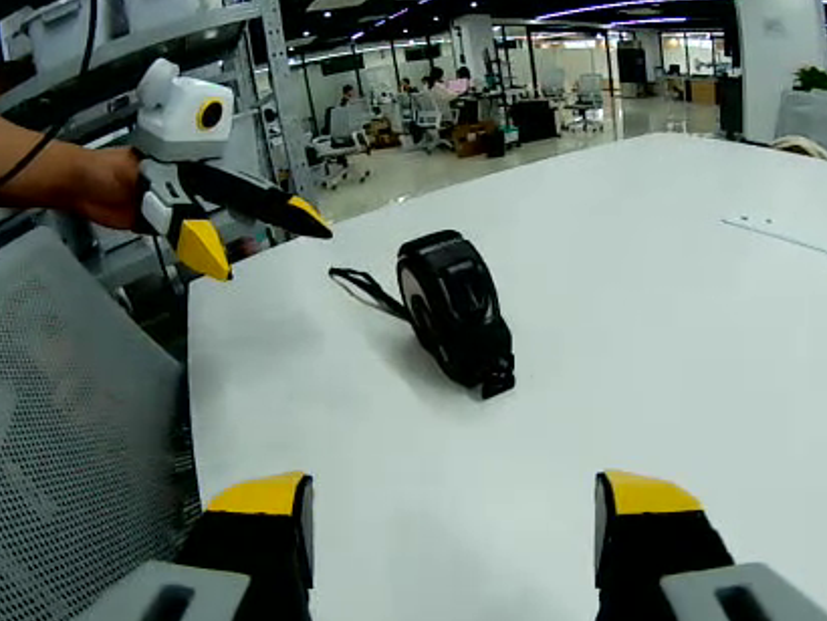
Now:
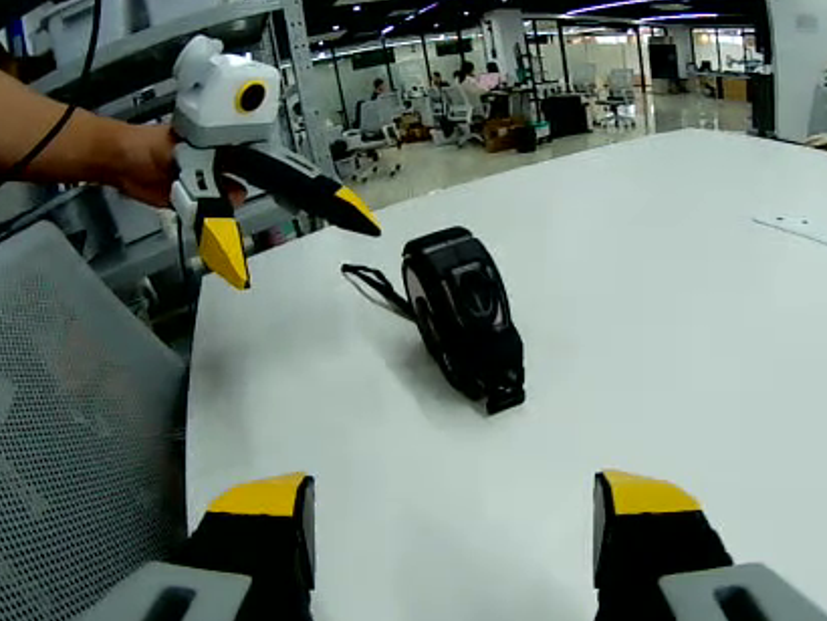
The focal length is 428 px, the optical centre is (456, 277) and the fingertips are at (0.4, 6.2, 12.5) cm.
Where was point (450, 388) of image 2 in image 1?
[446, 378]
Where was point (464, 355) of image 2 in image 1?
[461, 347]
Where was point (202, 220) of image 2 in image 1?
[180, 225]
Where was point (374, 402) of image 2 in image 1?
[369, 397]
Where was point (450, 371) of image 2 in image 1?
[447, 362]
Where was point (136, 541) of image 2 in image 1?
[143, 541]
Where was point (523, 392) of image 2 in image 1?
[513, 378]
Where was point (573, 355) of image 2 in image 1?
[560, 350]
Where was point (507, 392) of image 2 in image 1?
[500, 378]
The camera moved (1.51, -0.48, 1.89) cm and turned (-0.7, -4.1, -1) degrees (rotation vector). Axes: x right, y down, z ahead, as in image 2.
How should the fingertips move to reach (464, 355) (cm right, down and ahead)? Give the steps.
Same point in image 1: (461, 347)
Lens distortion: small
With the camera's turn undone = (461, 347) rotated by (0.7, 4.1, 1) degrees = (490, 342)
Parallax in x = 490 - 464 = 26 px
Pixels from centre = 490 - 456 = 34 px
Depth = (focal length * move right - pixels from centre * move ahead) / parallax = (428 * 1.51 - 34 * 1.89) / 26 = (646.28 - 64.26) / 26 = 582.02 / 26 = 22.4 cm
Right of the camera = (x - centre x) * depth / focal length = (464 - 456) * 22.4 / 428 = 0.4 cm
Down from the camera = (y - centre y) * depth / focal length = (355 - 277) * 22.4 / 428 = 4.1 cm
From the fingertips = (right, down, depth) - fingertips = (0.4, 4.1, 22.4) - (0.4, 6.2, 12.5) = (0.0, -2.1, 9.9) cm
If I closed now, would that point be between the fingertips? no
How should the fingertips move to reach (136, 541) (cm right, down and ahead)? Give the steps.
Same point in image 1: (143, 541)
Lens distortion: too large to triangulate
Estimated depth ~ 15.7 cm
Right of the camera ~ -18.3 cm
Down from the camera ~ 15.1 cm
From the fingertips = (right, down, depth) - fingertips = (-18.3, 15.1, 15.7) - (0.4, 6.2, 12.5) = (-18.7, 8.9, 3.2) cm
If I closed now, would that point be between the fingertips? no
